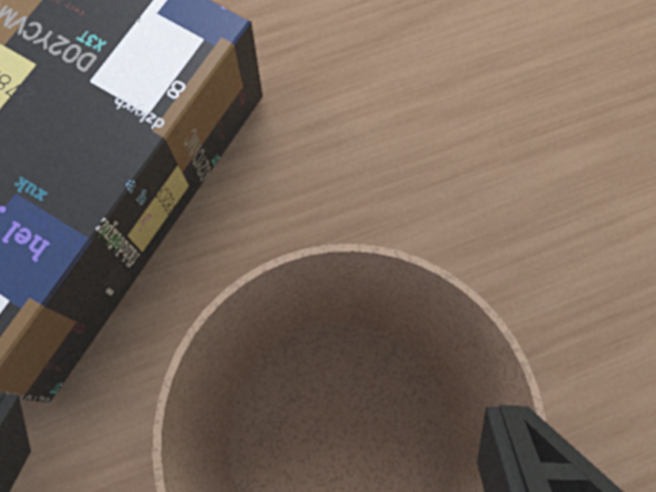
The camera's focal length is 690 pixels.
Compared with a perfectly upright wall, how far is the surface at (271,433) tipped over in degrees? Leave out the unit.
90
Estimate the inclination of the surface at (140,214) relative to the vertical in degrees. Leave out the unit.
0
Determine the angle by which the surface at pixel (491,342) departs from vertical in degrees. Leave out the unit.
1
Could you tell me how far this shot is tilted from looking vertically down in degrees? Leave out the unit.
15
